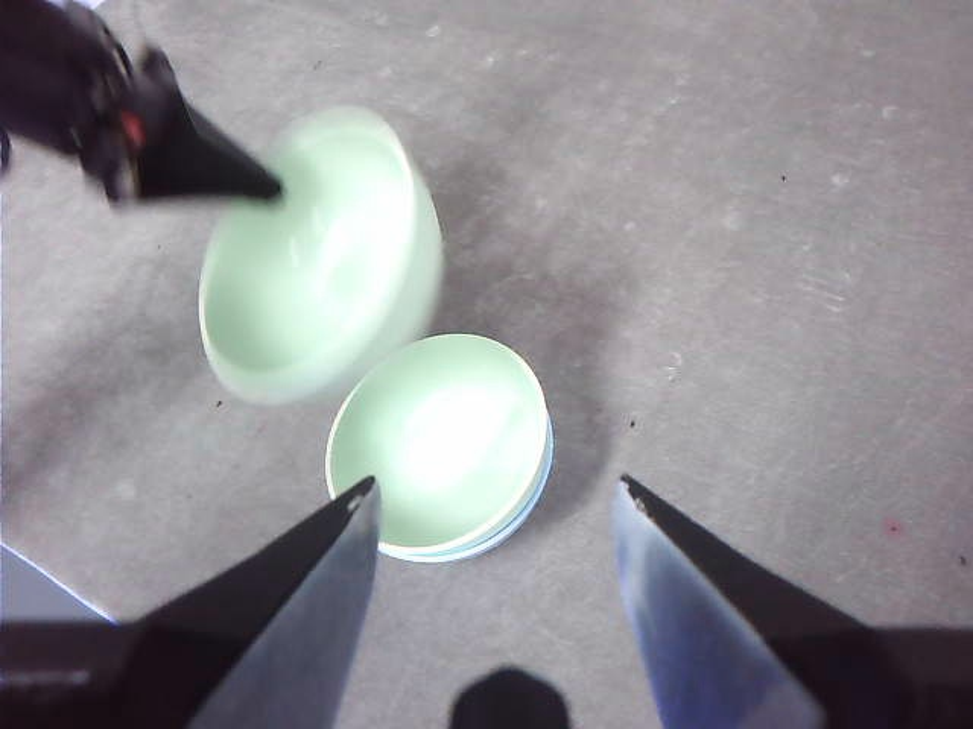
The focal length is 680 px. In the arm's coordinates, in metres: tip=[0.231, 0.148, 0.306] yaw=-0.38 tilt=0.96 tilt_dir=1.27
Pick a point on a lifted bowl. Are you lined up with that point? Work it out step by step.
Lifted bowl: at (320, 260)
Going straight down, the gripper lands at: (550, 682)
Error right in the picture ≈ -0.145 m
Error up in the picture ≈ 0.261 m
Picture right, in the arm's axes = (cos(yaw), sin(yaw)) = (cos(-0.38), sin(-0.38)) = (0.929, -0.371)
Picture up, in the arm's axes = (-sin(yaw), cos(yaw)) = (0.371, 0.929)
Move = error right · picture right + error up · picture up = -0.145 · (0.929, -0.371) + 0.261 · (0.371, 0.929) = (-0.038, 0.296) m
Goal = tip + move = (0.231, 0.148) + (-0.038, 0.296) = (0.193, 0.444) m
Distance to move = √((-0.038)² + 0.296²) = 0.298 m
Lined up (within 0.02 m)? 0.298 ≥ 0.02, so no
